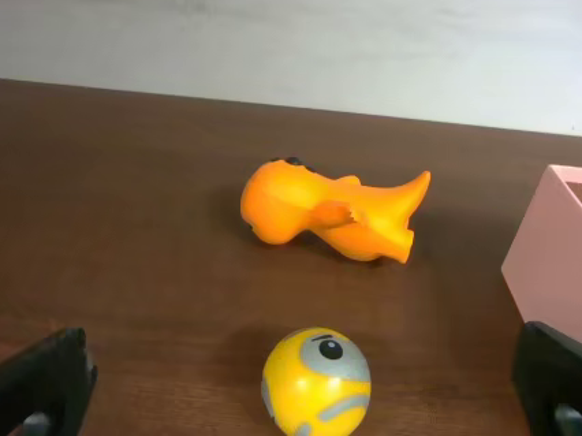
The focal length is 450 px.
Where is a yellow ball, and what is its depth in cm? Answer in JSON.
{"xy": [316, 380], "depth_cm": 21.8}
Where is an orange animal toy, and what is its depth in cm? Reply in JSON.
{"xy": [334, 208], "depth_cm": 32.7}
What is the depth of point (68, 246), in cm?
34.7
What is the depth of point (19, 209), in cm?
38.0
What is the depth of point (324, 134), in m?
0.554
